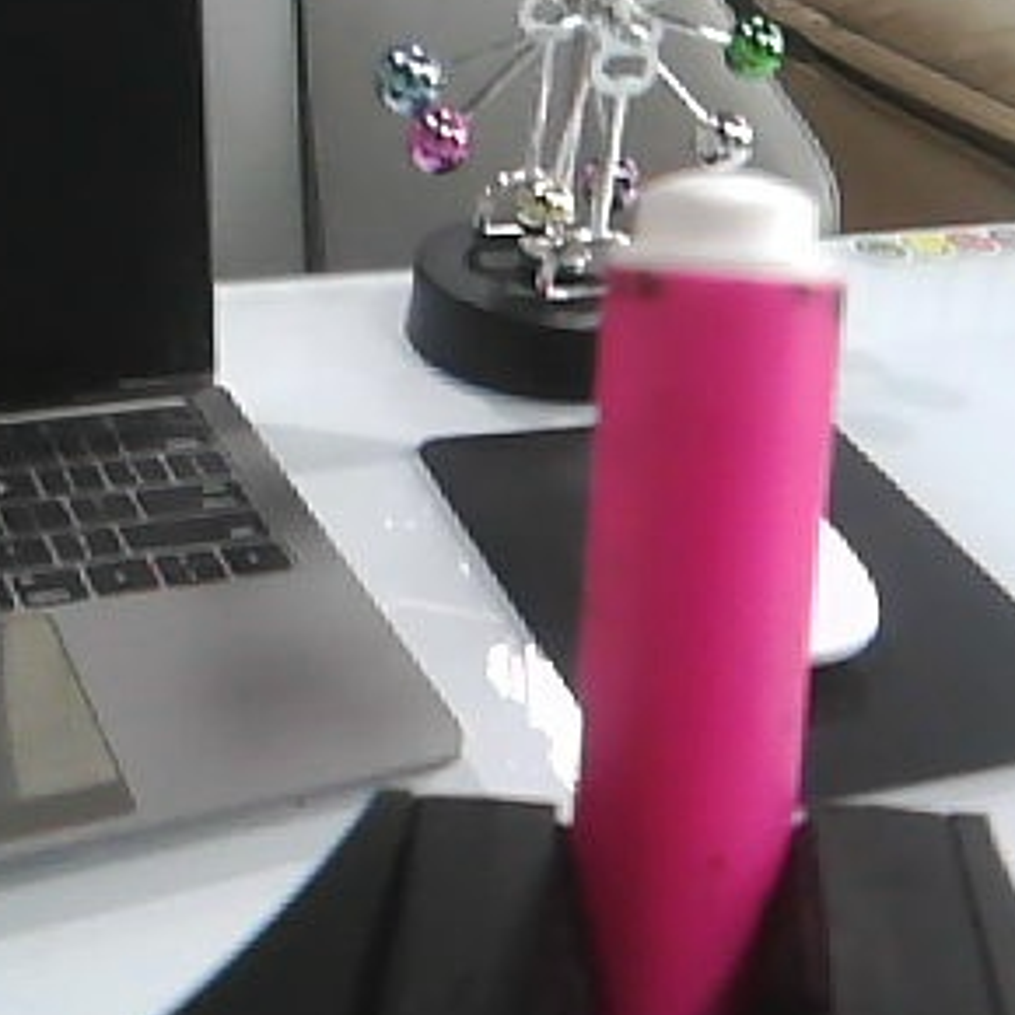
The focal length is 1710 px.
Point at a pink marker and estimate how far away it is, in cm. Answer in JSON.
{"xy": [722, 320], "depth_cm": 9.6}
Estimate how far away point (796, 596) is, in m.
0.103
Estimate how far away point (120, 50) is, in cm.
52.9
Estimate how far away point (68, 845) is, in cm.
39.3
